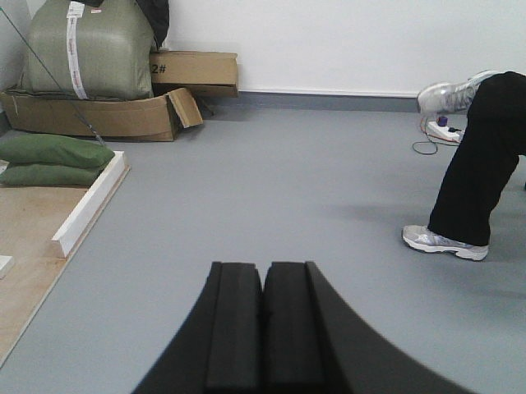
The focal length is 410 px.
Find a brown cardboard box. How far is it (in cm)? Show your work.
Pixel: (209, 73)
Opposite edges: (193, 93), (195, 52)
Size in pixels = √((195 - 193)² + (93 - 52)²) = 41 px
Real size ≈ 24.1 cm
Depth = focal length · real size / size in pixels = 410 · 24.1 / 41 = 241.0 cm
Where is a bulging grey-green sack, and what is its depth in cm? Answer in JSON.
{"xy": [113, 33], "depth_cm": 203.1}
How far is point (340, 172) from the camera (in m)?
2.00
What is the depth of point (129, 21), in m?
2.09
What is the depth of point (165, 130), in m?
2.22
